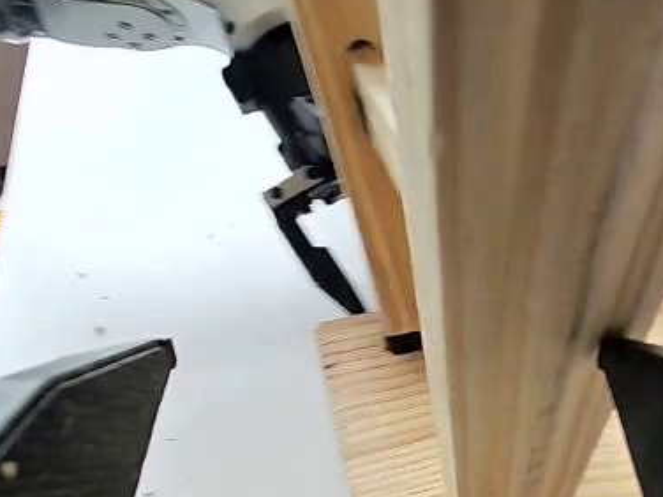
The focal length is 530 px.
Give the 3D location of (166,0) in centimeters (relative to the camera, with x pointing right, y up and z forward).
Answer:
(-7.4, 11.2, 27.8)

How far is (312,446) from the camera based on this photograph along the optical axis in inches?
8.95

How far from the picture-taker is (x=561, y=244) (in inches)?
2.98

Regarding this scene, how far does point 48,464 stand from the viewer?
0.221 feet

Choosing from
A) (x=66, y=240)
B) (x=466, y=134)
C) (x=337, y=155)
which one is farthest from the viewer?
(x=66, y=240)

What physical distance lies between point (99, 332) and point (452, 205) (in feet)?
0.860

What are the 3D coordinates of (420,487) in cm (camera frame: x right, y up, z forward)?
(3.1, -8.5, 17.9)

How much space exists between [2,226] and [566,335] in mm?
366

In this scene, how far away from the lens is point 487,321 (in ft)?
0.283

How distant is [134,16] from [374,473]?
0.790ft

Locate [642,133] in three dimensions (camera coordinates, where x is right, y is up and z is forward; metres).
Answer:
(0.039, 0.015, 0.066)

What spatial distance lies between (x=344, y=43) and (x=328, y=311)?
138 millimetres

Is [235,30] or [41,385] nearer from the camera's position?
[41,385]

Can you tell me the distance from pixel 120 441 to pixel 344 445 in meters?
0.129

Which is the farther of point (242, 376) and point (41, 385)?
point (242, 376)

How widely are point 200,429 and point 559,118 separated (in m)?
0.220

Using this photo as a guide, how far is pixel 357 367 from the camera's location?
225 mm

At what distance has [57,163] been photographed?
1.336 ft

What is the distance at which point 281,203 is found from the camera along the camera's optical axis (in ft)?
0.852

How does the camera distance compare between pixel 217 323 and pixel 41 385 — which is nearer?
pixel 41 385

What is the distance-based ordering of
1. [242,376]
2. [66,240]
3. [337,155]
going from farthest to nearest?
[66,240]
[242,376]
[337,155]

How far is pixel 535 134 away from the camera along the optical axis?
0.213ft

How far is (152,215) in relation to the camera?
0.354m
